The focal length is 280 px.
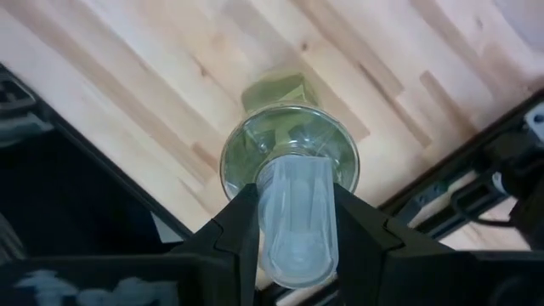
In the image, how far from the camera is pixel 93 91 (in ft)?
1.14

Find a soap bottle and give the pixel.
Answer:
(289,161)

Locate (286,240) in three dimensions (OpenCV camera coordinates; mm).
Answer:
(5, 26, 82)

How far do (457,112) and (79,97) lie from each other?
1.500 ft

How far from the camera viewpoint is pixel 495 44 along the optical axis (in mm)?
279

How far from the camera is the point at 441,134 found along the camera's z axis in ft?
1.03

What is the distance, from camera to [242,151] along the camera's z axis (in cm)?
12.8

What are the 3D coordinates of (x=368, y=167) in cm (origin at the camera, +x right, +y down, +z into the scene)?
(11.8, 1.9, 33.6)

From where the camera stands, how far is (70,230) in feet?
1.96

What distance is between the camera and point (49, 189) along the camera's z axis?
60.7 cm

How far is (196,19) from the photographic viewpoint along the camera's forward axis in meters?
0.31

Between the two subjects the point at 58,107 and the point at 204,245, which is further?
the point at 58,107

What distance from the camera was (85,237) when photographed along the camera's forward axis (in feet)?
2.02

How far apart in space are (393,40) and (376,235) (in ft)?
0.93

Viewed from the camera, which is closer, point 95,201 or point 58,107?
point 58,107

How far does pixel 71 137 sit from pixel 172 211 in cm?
16.8

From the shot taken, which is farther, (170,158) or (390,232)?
(170,158)

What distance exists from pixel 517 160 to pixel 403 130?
10.4cm
